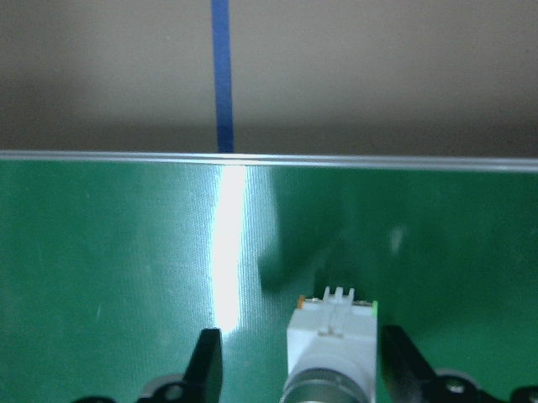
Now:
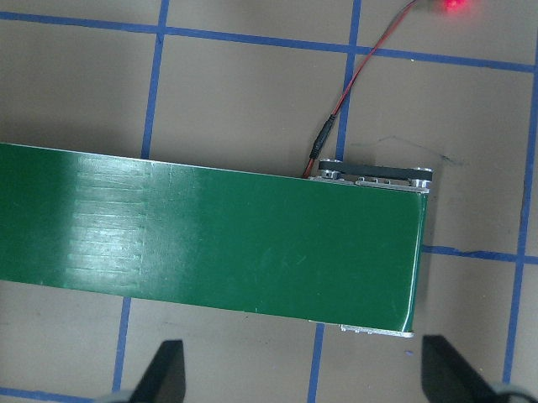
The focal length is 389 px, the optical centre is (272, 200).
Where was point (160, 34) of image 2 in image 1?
out of view
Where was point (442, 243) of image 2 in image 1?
out of view
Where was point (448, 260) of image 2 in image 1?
out of view
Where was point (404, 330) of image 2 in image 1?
out of view
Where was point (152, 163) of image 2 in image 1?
[245, 164]
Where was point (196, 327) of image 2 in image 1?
out of view
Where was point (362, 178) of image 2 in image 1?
out of view
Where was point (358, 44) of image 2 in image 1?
out of view
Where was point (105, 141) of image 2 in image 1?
[145, 104]
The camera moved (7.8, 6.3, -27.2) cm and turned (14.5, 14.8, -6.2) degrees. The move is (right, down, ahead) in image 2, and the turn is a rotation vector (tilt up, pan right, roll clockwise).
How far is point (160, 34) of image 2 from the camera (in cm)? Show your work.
Match in image 1: out of view, so can't triangulate
Depth ≈ 49.0 cm
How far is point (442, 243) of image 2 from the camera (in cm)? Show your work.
Match in image 1: out of view, so can't triangulate
Depth ≈ 48.4 cm
